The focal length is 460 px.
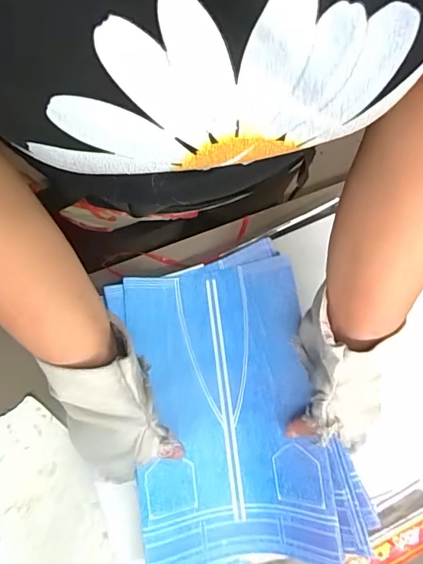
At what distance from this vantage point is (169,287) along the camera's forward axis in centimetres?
49.3

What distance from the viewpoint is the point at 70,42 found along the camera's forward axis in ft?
0.531

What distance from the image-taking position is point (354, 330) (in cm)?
35.2

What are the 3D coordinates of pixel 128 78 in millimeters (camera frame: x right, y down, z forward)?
(-33, -81, 179)

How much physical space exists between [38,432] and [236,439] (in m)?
0.207

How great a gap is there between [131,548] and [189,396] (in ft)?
0.503

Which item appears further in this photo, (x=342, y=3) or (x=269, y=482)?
(x=269, y=482)

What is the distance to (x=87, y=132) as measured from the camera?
0.626 feet

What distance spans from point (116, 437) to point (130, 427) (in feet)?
0.052

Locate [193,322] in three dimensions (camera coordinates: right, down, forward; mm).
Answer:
(-20, 43, 488)

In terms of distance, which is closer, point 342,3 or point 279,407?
point 342,3

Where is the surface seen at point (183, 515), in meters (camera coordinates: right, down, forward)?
(-0.027, 0.225, 0.443)

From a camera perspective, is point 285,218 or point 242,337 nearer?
point 242,337

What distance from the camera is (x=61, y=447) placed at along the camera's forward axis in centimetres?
47.8

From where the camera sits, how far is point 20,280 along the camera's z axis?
1.038 feet

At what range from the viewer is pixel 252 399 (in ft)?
1.516

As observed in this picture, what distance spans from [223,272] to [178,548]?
10.58 inches

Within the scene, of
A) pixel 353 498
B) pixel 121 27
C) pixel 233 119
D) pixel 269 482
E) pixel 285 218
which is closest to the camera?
pixel 121 27

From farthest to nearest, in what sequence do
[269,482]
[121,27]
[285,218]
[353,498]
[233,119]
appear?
[285,218]
[269,482]
[353,498]
[233,119]
[121,27]

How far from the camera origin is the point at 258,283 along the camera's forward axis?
45.4 cm

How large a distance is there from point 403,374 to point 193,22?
0.472 m

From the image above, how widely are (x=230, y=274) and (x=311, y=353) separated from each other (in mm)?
132

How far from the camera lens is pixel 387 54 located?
179 millimetres
